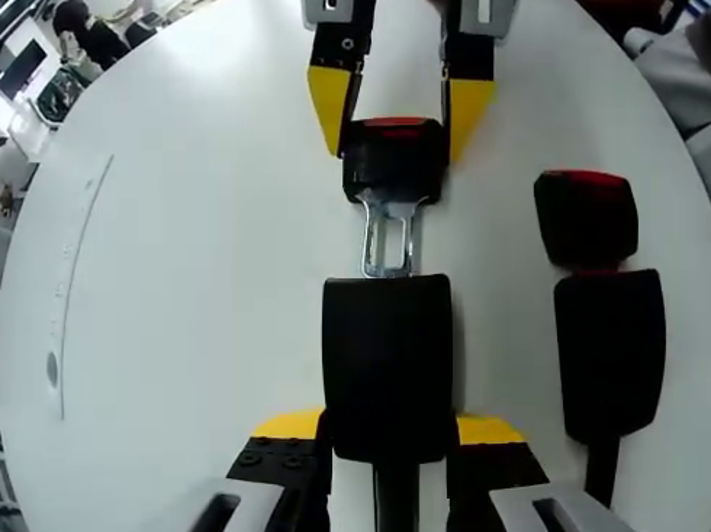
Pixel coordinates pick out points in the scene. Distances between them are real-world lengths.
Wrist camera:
the point at [409, 39]–the point at [305, 121] distance ... 11.8 centimetres
estimated 3D distance, the point at [347, 296] to the point at [553, 109] ... 18.3 centimetres
farther from lens, the point at [347, 296] or the point at [202, 184] ... The point at [202, 184]
